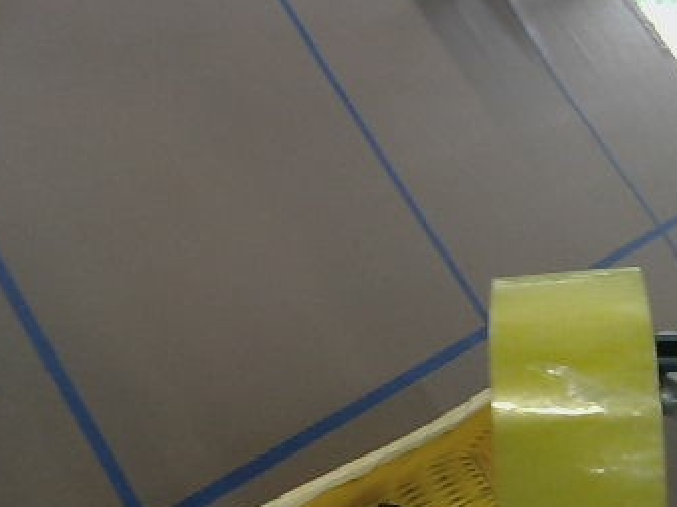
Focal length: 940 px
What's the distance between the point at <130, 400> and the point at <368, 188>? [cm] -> Approximately 33.1 centimetres
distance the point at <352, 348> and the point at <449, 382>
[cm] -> Approximately 9.6 centimetres
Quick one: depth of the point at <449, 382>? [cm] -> Approximately 73.3 centimetres
